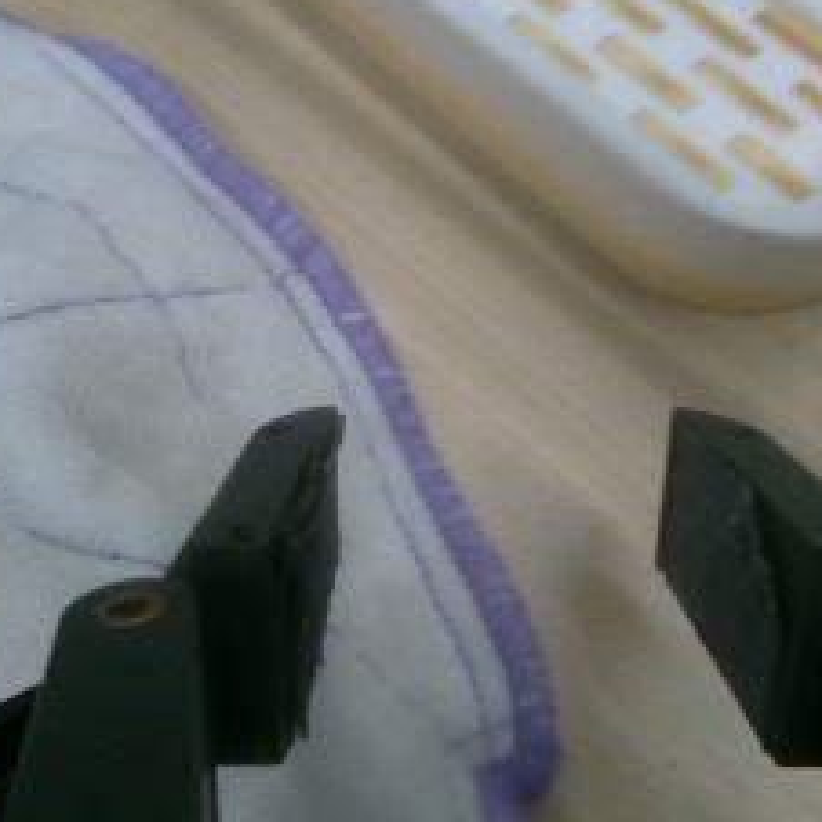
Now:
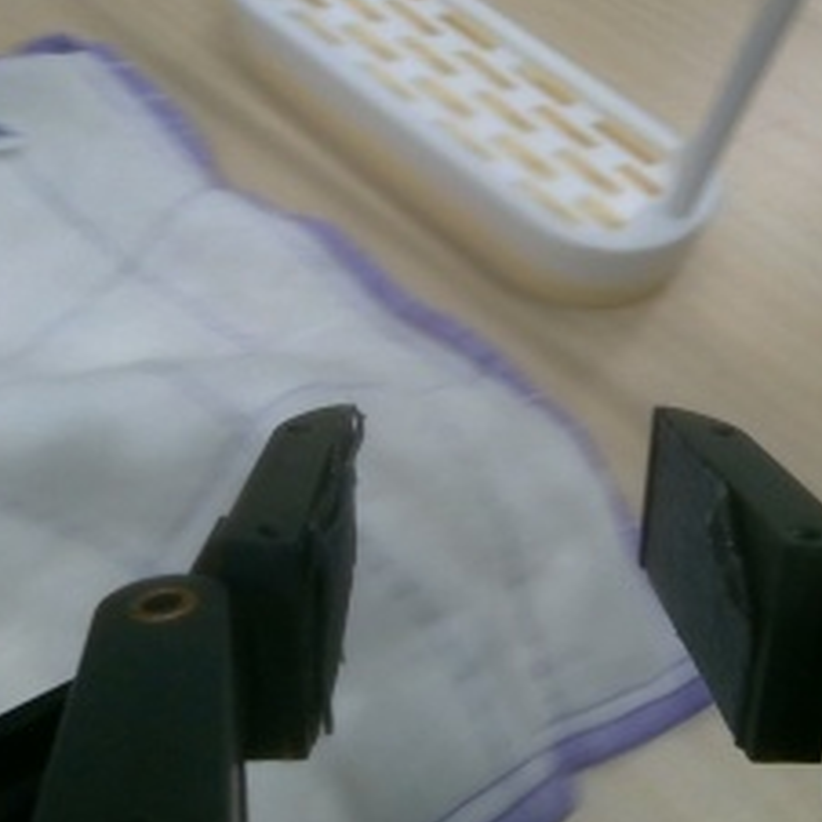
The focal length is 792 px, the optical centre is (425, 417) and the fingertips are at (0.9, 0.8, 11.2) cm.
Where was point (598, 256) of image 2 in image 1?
[771, 242]
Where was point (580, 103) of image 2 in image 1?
out of view
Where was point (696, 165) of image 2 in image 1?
out of view
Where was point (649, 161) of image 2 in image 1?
out of view
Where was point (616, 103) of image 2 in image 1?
out of view
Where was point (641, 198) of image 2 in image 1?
out of view
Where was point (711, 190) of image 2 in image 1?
out of view
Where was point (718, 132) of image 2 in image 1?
out of view
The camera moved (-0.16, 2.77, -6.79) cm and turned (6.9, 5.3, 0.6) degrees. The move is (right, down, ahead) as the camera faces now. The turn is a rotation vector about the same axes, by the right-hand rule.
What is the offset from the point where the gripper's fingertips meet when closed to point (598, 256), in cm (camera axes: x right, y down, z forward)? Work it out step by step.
Match in image 1: (771, 242)
Lens distortion: small
Without the rotation = (771, 242) rotated by (-6.9, -5.3, -0.6) degrees = (680, 341)
Shift in y = 341 - 256 = 85 px
Pixels from centre = 341 - 417 = -76 px
Depth = (focal length * move down - pixels from centre * move ahead) / shift = (792 * 2.77 - (-76) * (-6.79)) / 85 = (2193.84 - 516.04) / 85 = 1677.8 / 85 = 19.7 cm
Right of the camera = (x - centre x) * depth / focal length = (598 - 425) * 19.7 / 792 = 4.3 cm
Down from the camera = (y - centre y) * depth / focal length = (256 - 417) * 19.7 / 792 = -4.0 cm
From the fingertips = (right, down, depth) - fingertips = (4.3, -4.0, 19.7) - (0.9, 0.8, 11.2) = (3.4, -4.8, 8.5) cm
If I closed now, would that point be between the fingertips? no
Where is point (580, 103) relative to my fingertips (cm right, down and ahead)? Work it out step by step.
Match in image 1: out of view, so can't triangulate
Depth by eye ~ 23.5 cm
Right of the camera = (x - centre x) * depth / focal length = (580 - 425) * 23.5 / 792 = 4.6 cm
Down from the camera = (y - centre y) * depth / focal length = (103 - 417) * 23.5 / 792 = -9.3 cm
From the fingertips = (right, down, depth) - fingertips = (4.6, -9.3, 23.5) - (0.9, 0.8, 11.2) = (3.7, -10.1, 12.3) cm
If I closed now, would that point be between the fingertips? no
